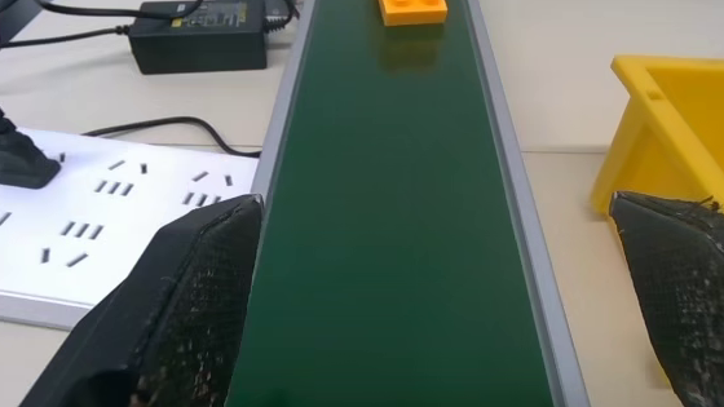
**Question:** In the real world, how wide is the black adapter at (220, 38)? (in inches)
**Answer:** roughly 1.7 inches

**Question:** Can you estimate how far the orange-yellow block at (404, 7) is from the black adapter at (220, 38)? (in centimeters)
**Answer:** roughly 14.7 centimeters

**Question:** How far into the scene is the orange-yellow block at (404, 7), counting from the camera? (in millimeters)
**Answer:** roughly 265 millimeters

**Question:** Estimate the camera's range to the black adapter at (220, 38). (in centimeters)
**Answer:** roughly 34.5 centimeters

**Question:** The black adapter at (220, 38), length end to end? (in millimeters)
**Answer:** roughly 89 millimeters

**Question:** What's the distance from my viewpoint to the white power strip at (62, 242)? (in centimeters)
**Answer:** roughly 21.3 centimeters

